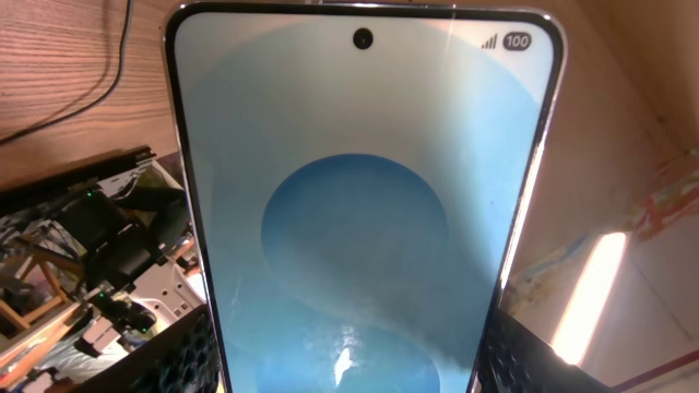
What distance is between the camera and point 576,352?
1583 mm

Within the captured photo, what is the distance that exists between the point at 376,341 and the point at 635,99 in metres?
0.92

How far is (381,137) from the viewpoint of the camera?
70 millimetres

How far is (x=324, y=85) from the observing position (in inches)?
2.61

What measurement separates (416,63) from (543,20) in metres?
0.02

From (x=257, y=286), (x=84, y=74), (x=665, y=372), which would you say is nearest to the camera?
(x=257, y=286)

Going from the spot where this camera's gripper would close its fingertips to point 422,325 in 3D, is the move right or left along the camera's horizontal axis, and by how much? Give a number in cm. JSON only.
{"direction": "right", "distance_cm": 1.9}

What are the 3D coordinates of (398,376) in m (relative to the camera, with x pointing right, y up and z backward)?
(0.013, -0.048, -0.095)

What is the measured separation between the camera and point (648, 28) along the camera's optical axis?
619 millimetres

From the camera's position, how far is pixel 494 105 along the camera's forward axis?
6.6 cm

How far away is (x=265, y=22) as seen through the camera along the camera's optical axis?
2.45 inches

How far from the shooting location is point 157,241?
1.563ft

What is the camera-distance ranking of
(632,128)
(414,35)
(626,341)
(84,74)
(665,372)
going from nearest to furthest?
(414,35) → (84,74) → (632,128) → (665,372) → (626,341)

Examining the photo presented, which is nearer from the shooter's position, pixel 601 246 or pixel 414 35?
pixel 414 35

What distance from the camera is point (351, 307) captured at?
87mm

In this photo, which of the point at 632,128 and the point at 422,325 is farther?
the point at 632,128

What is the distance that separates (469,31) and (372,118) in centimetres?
2.3

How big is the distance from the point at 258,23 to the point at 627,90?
3.044 ft

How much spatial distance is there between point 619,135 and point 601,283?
4.378 ft

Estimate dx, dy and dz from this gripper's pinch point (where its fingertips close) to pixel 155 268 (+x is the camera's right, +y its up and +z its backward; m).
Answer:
(-0.251, -0.057, -0.360)

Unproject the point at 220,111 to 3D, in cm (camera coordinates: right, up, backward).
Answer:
(-2.5, 1.7, -6.8)

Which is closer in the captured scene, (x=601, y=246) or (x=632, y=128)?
(x=632, y=128)

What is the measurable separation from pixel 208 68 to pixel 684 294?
2509mm

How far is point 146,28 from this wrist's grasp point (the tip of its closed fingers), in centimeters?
35.7

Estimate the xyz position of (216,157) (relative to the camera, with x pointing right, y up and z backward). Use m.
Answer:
(-0.027, 0.008, -0.072)

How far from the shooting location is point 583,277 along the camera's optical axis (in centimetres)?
185.9

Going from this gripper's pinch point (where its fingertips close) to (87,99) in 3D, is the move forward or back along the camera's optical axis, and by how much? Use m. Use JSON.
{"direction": "forward", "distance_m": 0.255}
